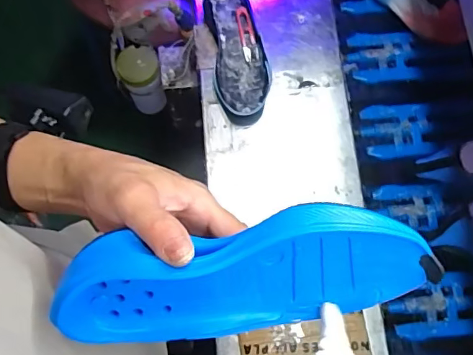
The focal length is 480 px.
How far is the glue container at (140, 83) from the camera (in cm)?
92.0
